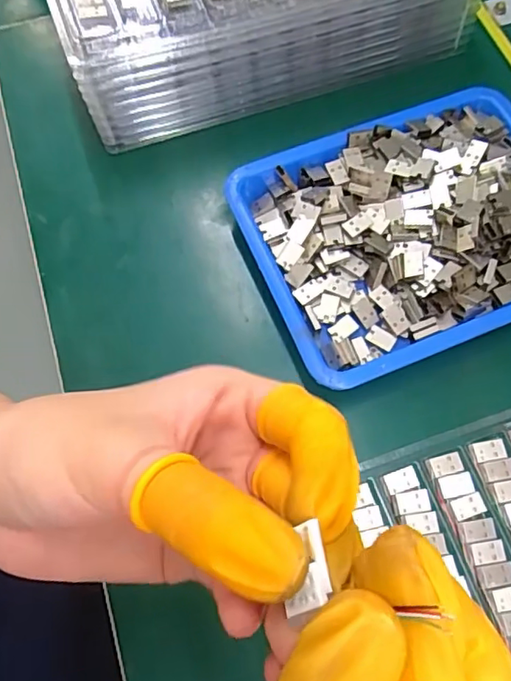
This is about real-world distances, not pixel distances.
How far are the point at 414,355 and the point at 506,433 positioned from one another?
7.1 centimetres

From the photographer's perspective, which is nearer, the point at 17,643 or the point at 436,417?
the point at 17,643

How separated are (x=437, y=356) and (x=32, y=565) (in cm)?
24.4

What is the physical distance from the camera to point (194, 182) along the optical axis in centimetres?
42.4

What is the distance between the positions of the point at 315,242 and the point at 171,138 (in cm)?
15.2

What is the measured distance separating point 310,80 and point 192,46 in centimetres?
9.8

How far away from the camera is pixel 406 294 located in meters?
0.356

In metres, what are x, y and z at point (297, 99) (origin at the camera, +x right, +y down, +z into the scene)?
(0.034, -0.186, 0.446)

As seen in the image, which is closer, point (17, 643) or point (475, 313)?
point (17, 643)

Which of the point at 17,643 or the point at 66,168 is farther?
the point at 66,168

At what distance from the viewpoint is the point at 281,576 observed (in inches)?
4.22

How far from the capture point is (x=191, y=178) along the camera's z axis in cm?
42.6

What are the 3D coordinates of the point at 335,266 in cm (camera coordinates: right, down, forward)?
(5.3, -4.9, 37.2)

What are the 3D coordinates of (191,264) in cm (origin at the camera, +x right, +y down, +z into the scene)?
(-4.3, -5.2, 39.3)

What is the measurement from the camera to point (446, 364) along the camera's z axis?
33.2cm

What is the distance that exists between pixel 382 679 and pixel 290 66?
417 millimetres

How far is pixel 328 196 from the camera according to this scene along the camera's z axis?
15.06 inches

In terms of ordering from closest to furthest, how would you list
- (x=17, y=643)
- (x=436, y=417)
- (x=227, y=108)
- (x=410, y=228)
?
(x=17, y=643) < (x=436, y=417) < (x=410, y=228) < (x=227, y=108)

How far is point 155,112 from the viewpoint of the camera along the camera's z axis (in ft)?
1.386

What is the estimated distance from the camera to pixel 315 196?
38.1cm

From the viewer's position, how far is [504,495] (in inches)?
12.25

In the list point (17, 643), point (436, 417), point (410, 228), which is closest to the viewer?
point (17, 643)
